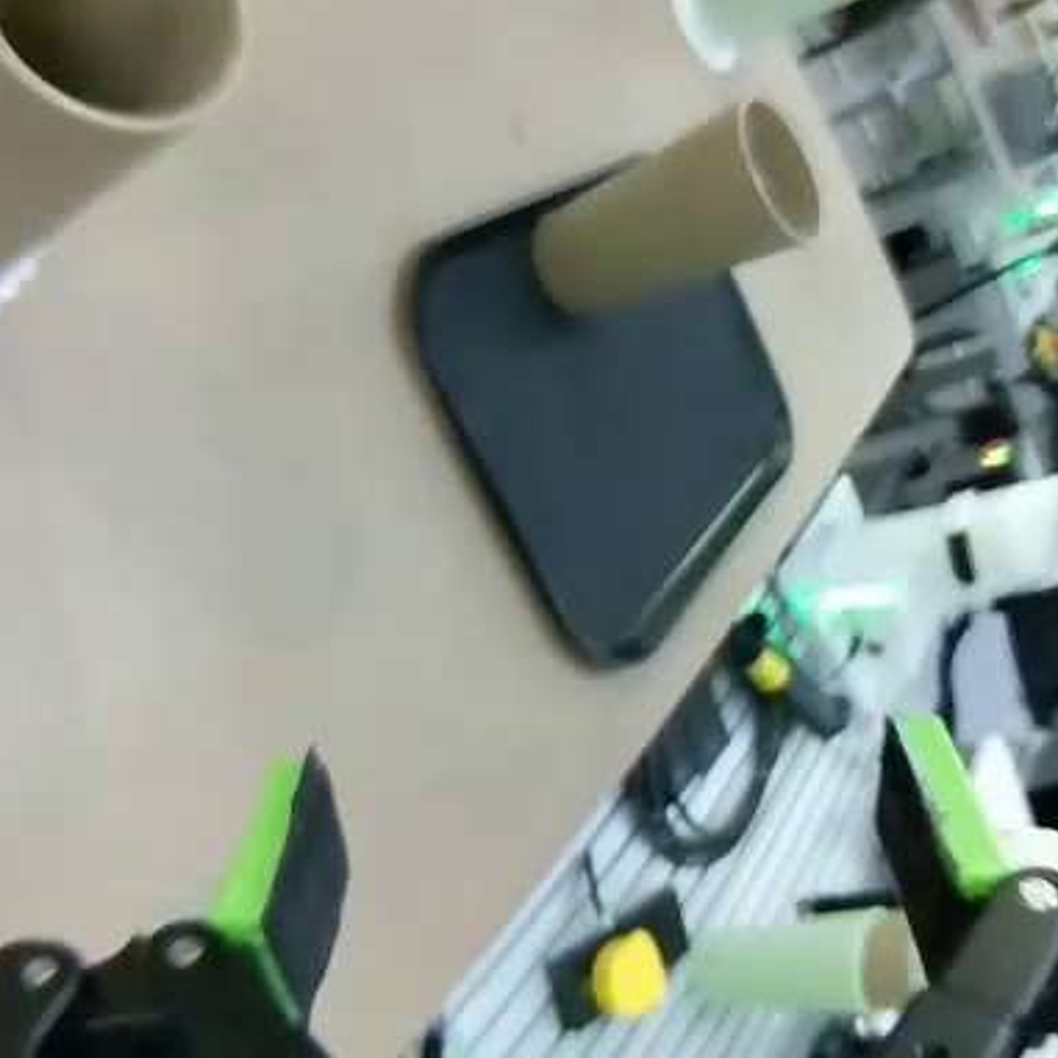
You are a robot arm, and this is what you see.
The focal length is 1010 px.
If this image were projected onto a see-through screen, is the cup on the right or left for viewers behind the screen?
A: left
B: right
-> A
If this photo were rotated 180 degrees, would the cup end up left of centre?
A: yes
B: no
-> A
